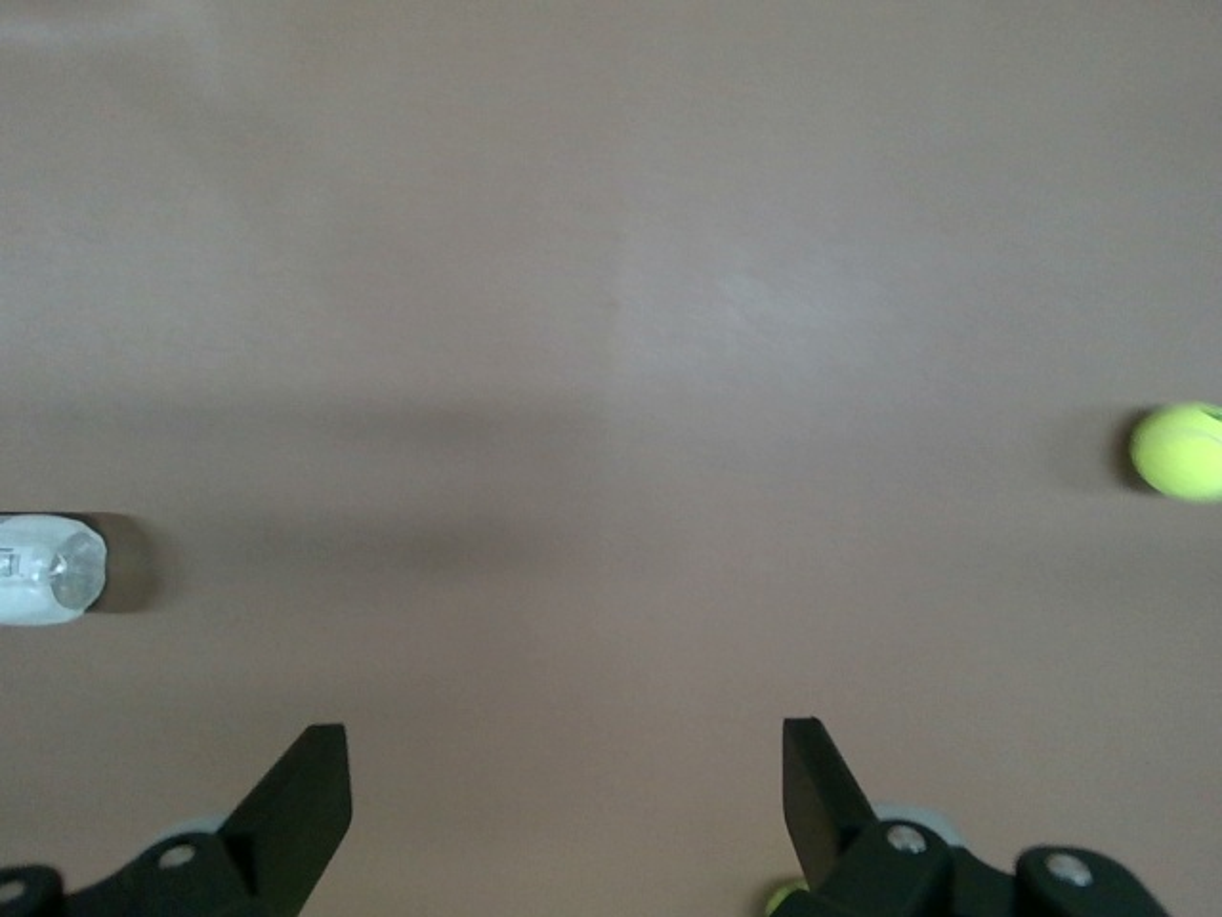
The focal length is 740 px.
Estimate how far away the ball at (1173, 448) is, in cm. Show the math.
Physical size ≈ 6.6 cm
Endpoints: (1173, 404), (1173, 497)
Size in the image = 497 - 404 = 93 px
Distance from the camera = focal length * physical size / size in the image = 740 * 6.6 / 93 = 52.5 cm
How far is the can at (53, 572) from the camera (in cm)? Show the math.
Physical size ≈ 7.3 cm
Endpoints: (53, 514), (53, 623)
Size in the image = 623 - 514 = 109 px
Distance from the camera = focal length * physical size / size in the image = 740 * 7.3 / 109 = 49.6 cm
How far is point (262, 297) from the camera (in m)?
0.52
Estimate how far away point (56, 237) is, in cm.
50.7
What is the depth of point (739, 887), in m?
0.59
